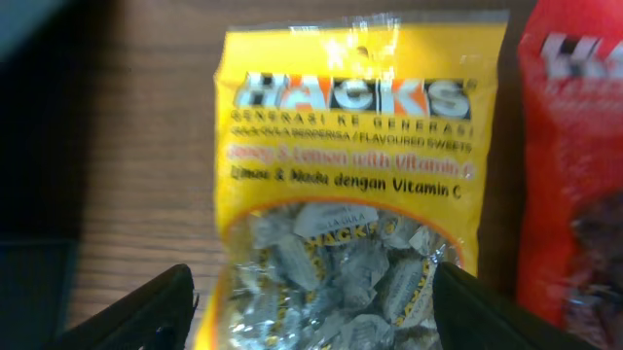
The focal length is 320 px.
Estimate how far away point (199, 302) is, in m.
0.142
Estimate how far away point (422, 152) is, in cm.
11.1
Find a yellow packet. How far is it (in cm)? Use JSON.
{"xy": [355, 96], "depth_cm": 12.1}
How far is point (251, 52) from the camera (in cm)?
13.6
